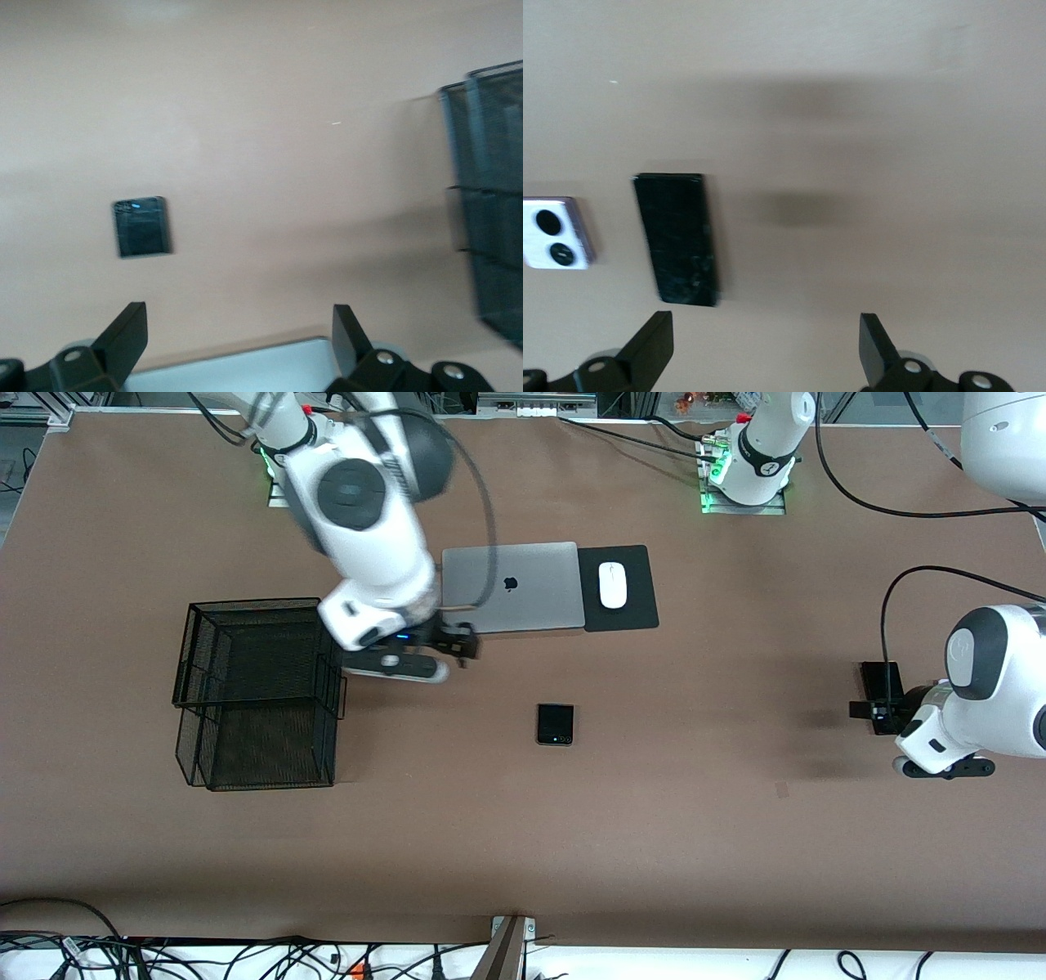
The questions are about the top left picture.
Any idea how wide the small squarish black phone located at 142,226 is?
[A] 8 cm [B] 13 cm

A

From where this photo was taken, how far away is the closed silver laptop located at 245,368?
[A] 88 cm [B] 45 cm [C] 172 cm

B

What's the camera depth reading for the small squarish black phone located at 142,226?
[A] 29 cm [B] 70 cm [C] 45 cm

C

